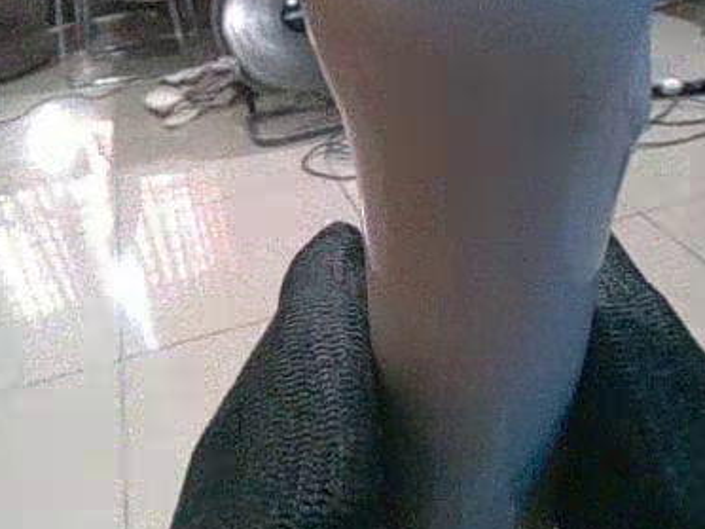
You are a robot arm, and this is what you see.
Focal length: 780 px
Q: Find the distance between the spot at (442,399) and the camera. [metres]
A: 0.065 metres
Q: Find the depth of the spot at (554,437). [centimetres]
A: 6.9 centimetres
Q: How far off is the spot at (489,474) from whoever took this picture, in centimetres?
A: 6.9 centimetres
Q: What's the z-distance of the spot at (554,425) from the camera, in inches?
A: 2.7 inches
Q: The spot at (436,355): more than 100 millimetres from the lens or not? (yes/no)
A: no
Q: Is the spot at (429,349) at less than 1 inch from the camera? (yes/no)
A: no
